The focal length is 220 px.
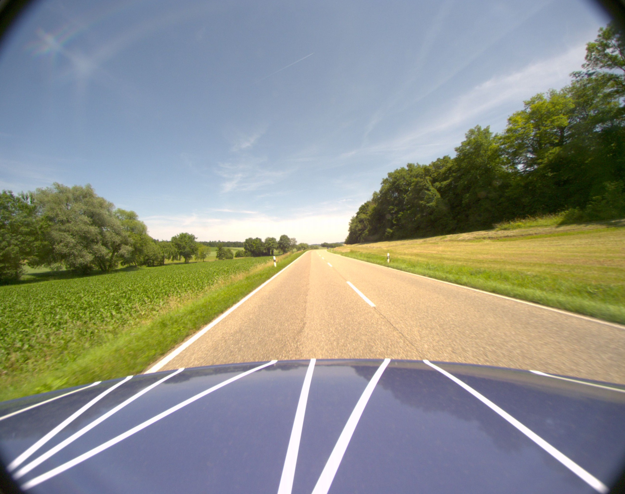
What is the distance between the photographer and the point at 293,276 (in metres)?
12.8

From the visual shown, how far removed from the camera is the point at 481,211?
3704 cm

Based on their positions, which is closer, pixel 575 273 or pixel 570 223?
pixel 575 273

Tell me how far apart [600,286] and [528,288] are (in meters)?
1.48

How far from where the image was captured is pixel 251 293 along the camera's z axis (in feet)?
26.4

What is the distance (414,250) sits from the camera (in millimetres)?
24431

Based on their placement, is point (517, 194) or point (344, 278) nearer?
point (344, 278)

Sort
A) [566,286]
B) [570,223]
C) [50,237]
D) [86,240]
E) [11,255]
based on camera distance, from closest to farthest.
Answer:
[566,286], [570,223], [11,255], [50,237], [86,240]

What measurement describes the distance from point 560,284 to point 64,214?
78.6 meters

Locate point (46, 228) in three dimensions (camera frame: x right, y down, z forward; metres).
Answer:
(-55.72, -4.37, 45.74)

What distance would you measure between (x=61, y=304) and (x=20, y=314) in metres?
1.90

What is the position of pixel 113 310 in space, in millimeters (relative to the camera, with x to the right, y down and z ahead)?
(-10182, 3076, 11179)

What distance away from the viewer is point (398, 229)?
65381 mm

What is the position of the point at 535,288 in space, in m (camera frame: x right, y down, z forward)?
(7.28, 1.28, 7.20)

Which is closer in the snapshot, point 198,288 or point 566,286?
point 566,286

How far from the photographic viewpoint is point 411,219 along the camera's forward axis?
57.4 m

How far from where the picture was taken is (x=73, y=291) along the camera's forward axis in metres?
22.5

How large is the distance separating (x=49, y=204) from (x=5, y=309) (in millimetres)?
53871

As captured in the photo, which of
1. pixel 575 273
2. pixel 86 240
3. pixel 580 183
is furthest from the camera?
pixel 86 240

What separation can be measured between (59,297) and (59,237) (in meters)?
46.9

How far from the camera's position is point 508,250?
15182 millimetres

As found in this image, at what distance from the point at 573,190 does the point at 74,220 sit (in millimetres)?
92027

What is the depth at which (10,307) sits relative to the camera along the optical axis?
602 inches
